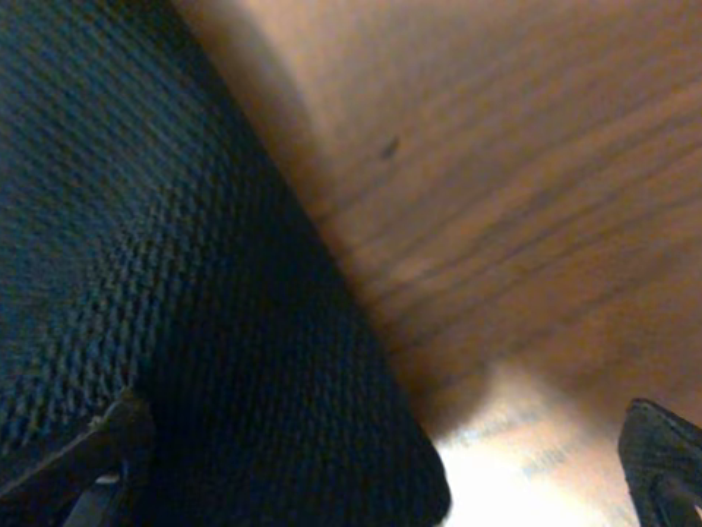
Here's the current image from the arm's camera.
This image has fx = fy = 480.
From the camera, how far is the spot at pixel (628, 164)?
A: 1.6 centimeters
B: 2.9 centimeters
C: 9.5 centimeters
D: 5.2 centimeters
C
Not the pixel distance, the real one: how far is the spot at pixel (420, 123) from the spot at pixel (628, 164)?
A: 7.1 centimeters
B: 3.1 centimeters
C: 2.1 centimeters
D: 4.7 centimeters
D
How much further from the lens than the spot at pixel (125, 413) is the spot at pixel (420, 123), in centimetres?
2.4 centimeters.
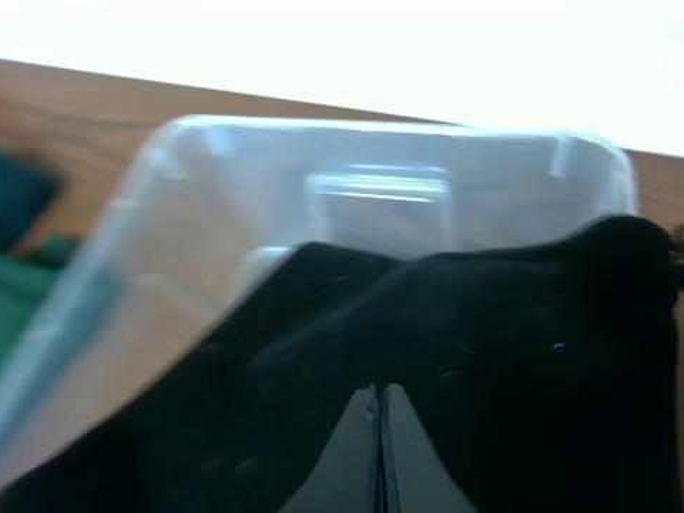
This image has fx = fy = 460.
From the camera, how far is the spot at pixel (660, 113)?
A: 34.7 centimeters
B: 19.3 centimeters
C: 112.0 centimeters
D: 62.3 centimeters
A
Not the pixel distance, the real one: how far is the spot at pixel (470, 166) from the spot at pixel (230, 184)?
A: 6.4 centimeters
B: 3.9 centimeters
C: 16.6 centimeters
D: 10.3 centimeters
C
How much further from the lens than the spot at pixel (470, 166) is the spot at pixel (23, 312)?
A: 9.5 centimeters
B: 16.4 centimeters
A
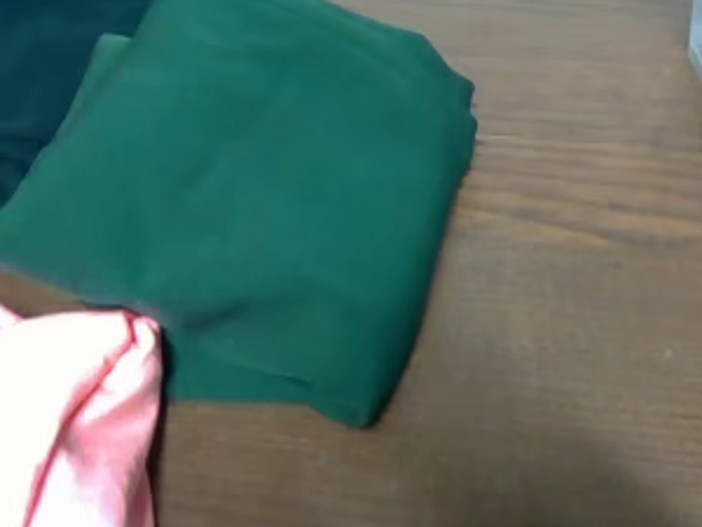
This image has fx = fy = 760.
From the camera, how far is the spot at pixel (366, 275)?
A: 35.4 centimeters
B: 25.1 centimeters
B
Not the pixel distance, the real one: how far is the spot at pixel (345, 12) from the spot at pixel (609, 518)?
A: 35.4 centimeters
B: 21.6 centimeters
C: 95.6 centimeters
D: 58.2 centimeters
B
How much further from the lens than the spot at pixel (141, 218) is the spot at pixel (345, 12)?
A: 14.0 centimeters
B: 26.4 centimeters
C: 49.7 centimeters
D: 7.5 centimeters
D
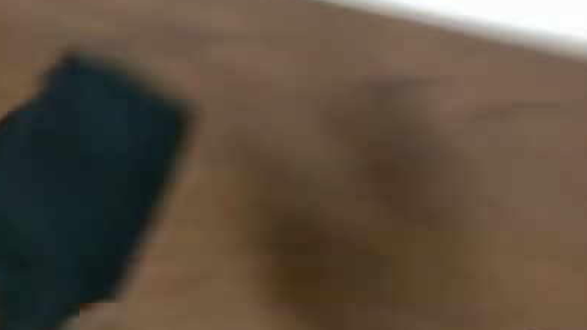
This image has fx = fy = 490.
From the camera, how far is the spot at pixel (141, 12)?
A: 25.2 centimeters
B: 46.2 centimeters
B
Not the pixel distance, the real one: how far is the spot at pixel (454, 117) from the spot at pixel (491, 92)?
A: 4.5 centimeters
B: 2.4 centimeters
A
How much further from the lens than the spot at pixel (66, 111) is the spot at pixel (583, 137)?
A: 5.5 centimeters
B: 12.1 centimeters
A
